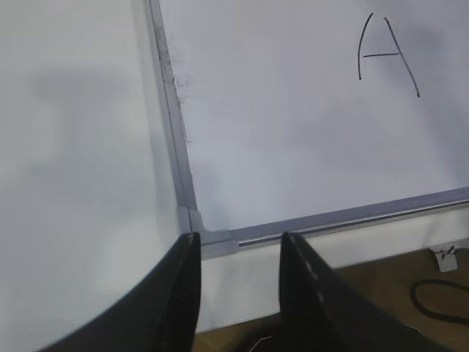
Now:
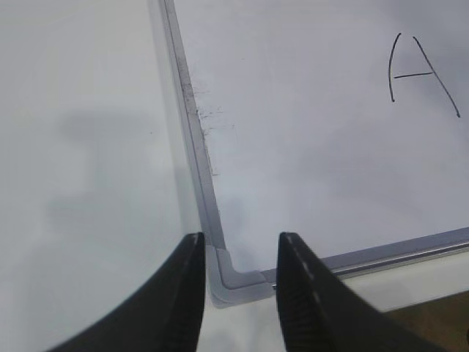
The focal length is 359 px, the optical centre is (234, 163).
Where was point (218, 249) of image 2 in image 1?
[189, 210]
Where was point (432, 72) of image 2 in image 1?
[399, 53]
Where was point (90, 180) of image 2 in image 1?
[67, 141]
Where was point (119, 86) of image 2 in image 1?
[96, 49]
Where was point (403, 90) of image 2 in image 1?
[370, 69]
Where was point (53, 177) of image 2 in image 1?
[29, 137]
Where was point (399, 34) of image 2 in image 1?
[371, 14]
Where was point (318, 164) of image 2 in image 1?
[287, 135]
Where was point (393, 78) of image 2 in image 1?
[362, 56]
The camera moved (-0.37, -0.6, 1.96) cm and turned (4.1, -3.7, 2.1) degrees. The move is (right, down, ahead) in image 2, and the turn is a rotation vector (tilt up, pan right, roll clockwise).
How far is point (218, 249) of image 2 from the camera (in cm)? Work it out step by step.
Match in image 1: (189, 210)
Lens distortion: small
With the camera's turn undone = (189, 210) rotated by (-4.1, 3.7, -2.1) degrees = (214, 237)
Parallax in y = 237 - 249 = -12 px
Pixels from centre = 237 - 163 = 74 px
Depth = (focal length * move down - pixels from centre * move ahead) / parallax = (359 * (-0.6) - 74 * 1.96) / (-12) = (-215.4 - 145.04) / (-12) = -360.44 / (-12) = 30.0 cm
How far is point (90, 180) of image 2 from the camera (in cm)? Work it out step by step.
Match in image 1: (67, 141)
Lens distortion: small
With the camera's turn undone = (67, 141) rotated by (-4.1, 3.7, -2.1) degrees = (94, 173)
Parallax in y = 173 - 180 = -7 px, too small to triangulate
Depth: about 33.9 cm
